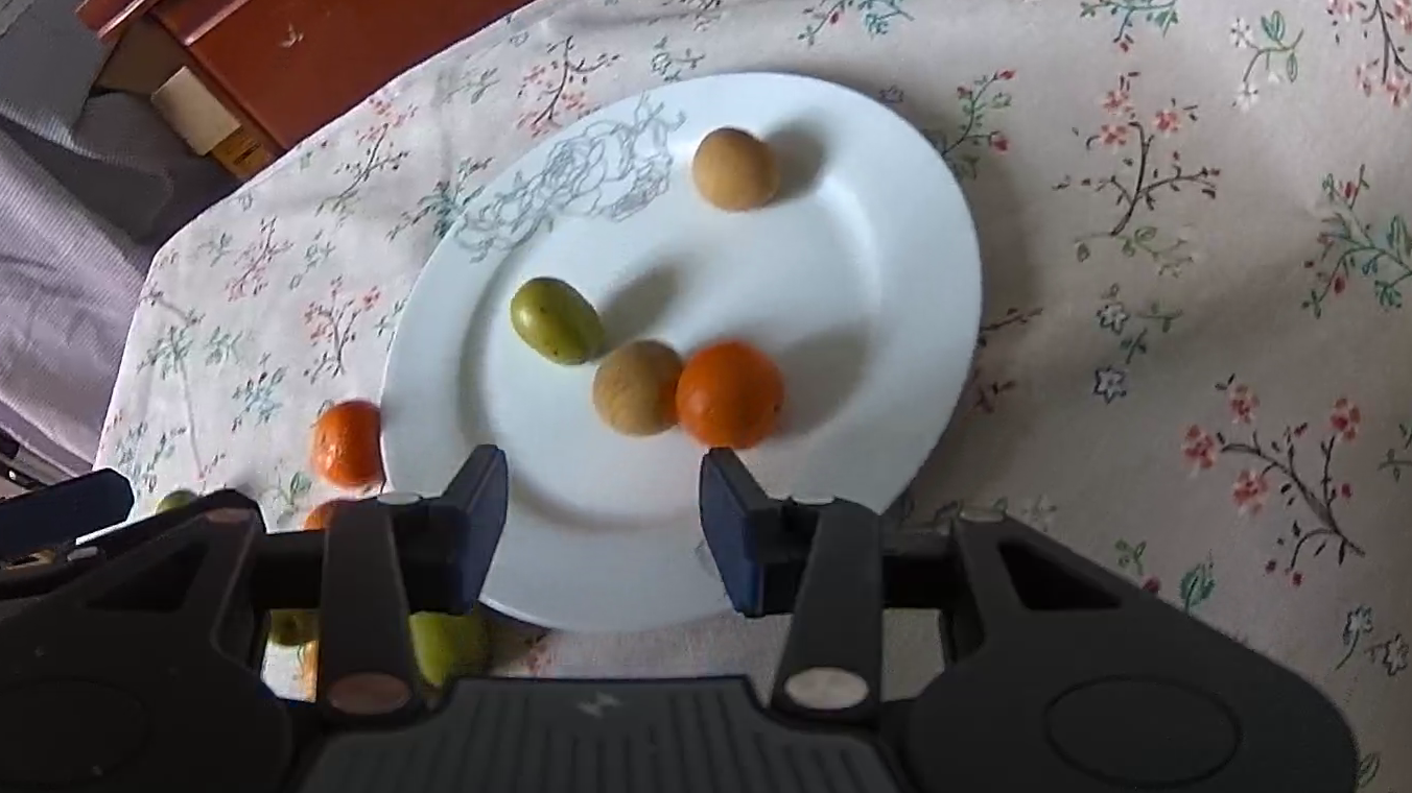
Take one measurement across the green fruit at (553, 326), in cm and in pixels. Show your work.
Physical span ≈ 2.3 cm
Edges: (532, 348), (583, 297)
Span in the image = √((583 - 532)² + (348 - 297)²) = 72 px
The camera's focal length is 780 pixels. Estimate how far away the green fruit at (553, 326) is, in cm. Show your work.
Distance = focal length · physical span / span in the image = 780 · 2.3 / 72 = 24.9 cm
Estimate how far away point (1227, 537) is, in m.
0.13
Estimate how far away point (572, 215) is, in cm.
29.7
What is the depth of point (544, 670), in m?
0.20
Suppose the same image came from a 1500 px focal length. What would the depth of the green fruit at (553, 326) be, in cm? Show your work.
Distance = focal length · physical span / span in the image = 1500 · 2.3 / 72 = 47.9 cm
